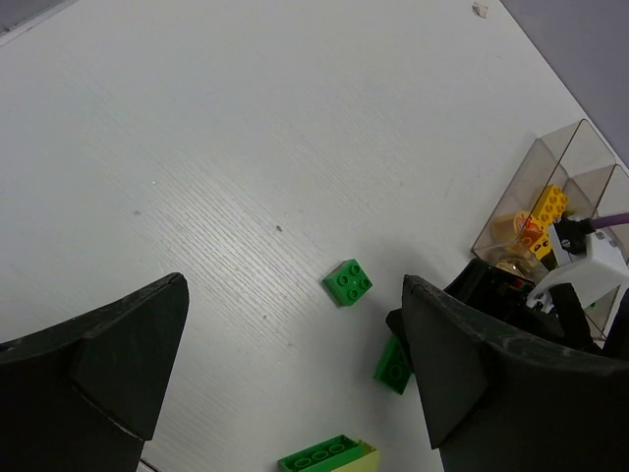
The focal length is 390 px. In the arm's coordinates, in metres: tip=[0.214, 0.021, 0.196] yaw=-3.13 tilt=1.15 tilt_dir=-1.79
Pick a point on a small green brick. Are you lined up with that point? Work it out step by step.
Small green brick: pixel (348, 282)
Going straight down, the gripper lands at: (199, 303)
Offset right in the picture ≈ 0.126 m
Offset up in the picture ≈ 0.021 m
Picture right, in the arm's axes = (cos(yaw), sin(yaw)) = (cos(-3.13), sin(-3.13)) = (-1.000, -0.012)
Picture up, in the arm's axes = (-sin(yaw), cos(yaw)) = (0.012, -1.000)
Move = offset right · picture right + offset up · picture up = 0.126 · (-1.000, -0.012) + 0.021 · (0.012, -1.000) = (-0.126, -0.023) m
New position = tip + move = (0.214, 0.021) + (-0.126, -0.023) = (0.088, -0.002) m
Distance to move = √((-0.126)² + (-0.023)²) = 0.128 m
Lined up (within 0.02 m)? 0.128 ≥ 0.02, so no
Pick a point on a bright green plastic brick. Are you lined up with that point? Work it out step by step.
Bright green plastic brick: pixel (330, 454)
Going straight down, the gripper lands at: (199, 303)
Offset right in the picture ≈ 0.115 m
Offset up in the picture ≈ -0.126 m
Picture right, in the arm's axes = (cos(yaw), sin(yaw)) = (cos(-3.13), sin(-3.13)) = (-1.000, -0.012)
Picture up, in the arm's axes = (-sin(yaw), cos(yaw)) = (0.012, -1.000)
Move = offset right · picture right + offset up · picture up = 0.115 · (-1.000, -0.012) + (-0.126) · (0.012, -1.000) = (-0.117, 0.125) m
New position = tip + move = (0.214, 0.021) + (-0.117, 0.125) = (0.097, 0.146) m
Distance to move = √((-0.117)² + 0.125²) = 0.171 m
Lined up (within 0.02 m)? 0.171 ≥ 0.02, so no
